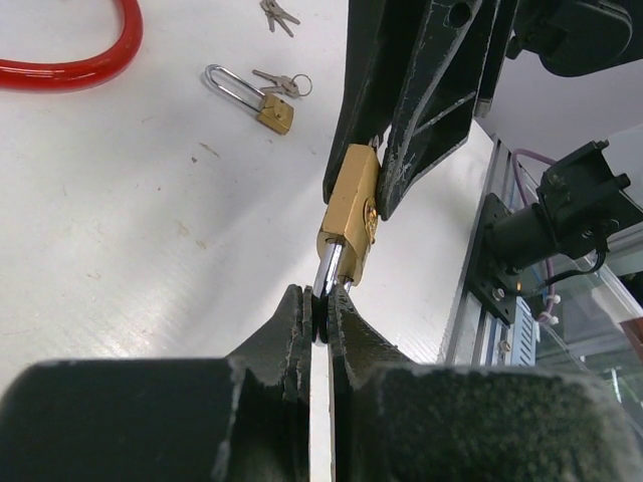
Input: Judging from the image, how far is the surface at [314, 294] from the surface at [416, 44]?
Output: approximately 103 millimeters
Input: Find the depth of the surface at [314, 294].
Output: approximately 127 millimeters
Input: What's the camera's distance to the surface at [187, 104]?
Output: approximately 268 millimeters
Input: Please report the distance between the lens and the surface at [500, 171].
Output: approximately 610 millimeters
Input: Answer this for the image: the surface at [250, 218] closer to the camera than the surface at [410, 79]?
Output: no
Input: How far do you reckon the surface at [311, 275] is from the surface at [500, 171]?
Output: approximately 465 millimeters
